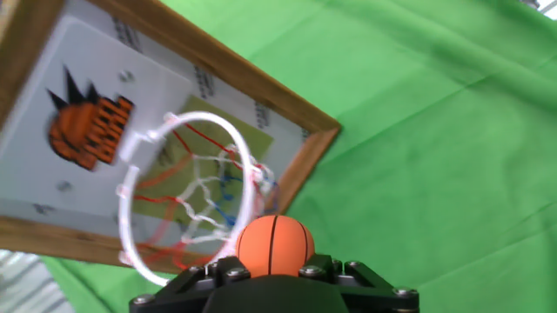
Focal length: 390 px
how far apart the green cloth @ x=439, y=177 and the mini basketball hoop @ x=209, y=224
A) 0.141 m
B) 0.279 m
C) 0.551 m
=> B)
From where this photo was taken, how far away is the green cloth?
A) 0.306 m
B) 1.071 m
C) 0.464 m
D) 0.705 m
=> C)
